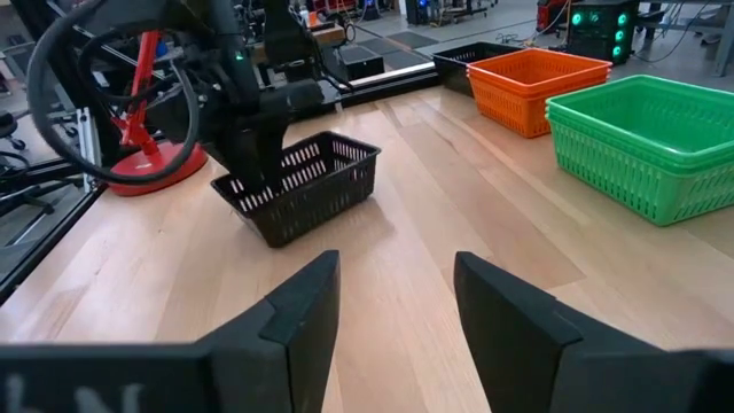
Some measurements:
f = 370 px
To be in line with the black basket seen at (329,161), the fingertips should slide 57 millimeters to the left.
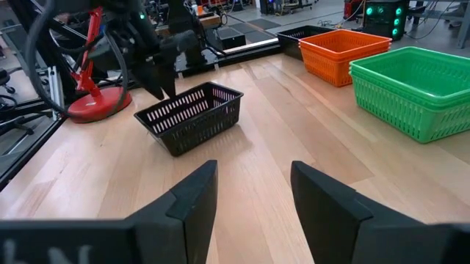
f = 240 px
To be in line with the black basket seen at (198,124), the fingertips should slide 64 millimeters to the left.
